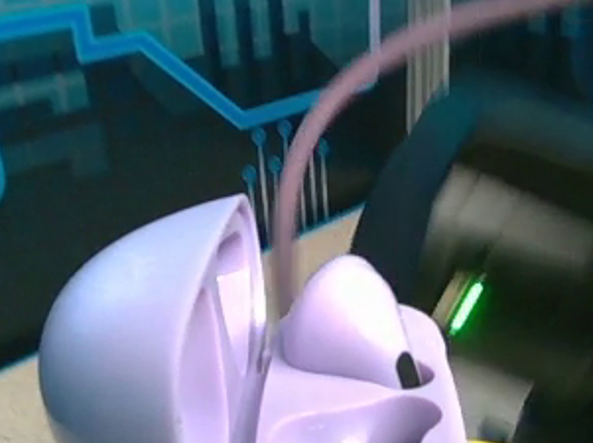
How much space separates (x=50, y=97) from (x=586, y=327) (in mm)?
595

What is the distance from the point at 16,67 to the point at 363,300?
2.090 feet

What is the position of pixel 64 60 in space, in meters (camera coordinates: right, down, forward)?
(-0.201, -0.141, 0.679)

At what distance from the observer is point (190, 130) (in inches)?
30.99

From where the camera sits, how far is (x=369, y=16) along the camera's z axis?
2.962ft

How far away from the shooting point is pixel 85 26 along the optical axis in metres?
0.68

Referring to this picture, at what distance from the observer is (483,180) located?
0.548 ft

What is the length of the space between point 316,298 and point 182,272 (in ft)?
0.07

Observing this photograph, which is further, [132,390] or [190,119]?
[190,119]

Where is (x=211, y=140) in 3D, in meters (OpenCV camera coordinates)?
(-0.087, -0.085, 0.809)

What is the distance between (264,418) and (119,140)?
0.69 m

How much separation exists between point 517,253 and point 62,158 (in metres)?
0.60

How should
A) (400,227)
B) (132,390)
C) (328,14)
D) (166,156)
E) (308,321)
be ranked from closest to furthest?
1. (132,390)
2. (308,321)
3. (400,227)
4. (166,156)
5. (328,14)

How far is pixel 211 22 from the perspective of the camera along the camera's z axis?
0.77m

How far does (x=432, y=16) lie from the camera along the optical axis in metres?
0.93

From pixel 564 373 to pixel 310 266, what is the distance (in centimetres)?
65.8

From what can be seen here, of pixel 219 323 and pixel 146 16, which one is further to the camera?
pixel 146 16

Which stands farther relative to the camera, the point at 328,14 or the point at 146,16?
the point at 328,14

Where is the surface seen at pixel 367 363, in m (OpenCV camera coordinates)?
(0.007, 0.014, 0.077)

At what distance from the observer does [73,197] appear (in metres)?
0.72

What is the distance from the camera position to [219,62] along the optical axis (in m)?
0.79

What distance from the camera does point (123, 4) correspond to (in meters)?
0.70

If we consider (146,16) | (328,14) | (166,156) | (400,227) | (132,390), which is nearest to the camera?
(132,390)
